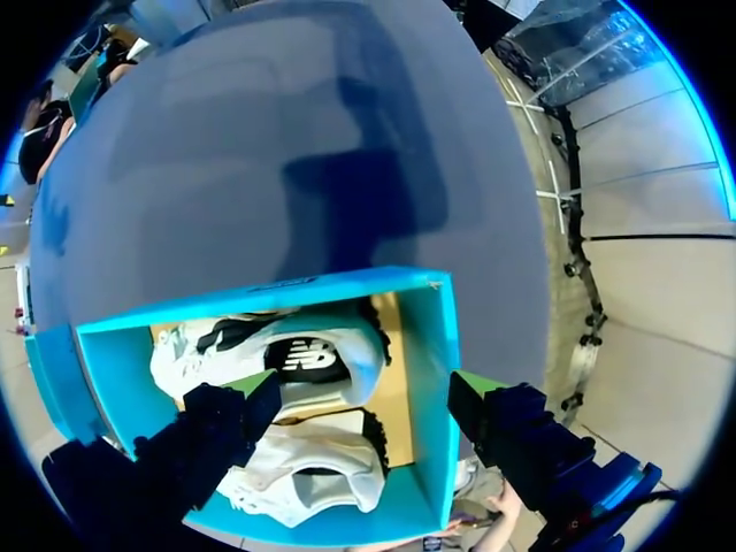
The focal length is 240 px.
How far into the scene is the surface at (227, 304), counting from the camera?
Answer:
The camera is 12.5 centimetres from the surface at (227, 304).
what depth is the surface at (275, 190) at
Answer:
25.6 centimetres or so.
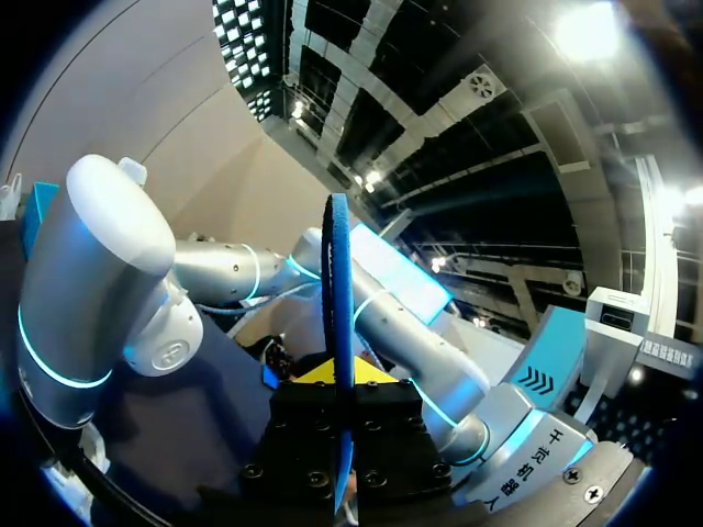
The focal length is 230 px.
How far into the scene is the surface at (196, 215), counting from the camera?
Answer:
The camera is 204.3 centimetres from the surface at (196, 215).
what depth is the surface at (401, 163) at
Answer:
716.3 centimetres or so.
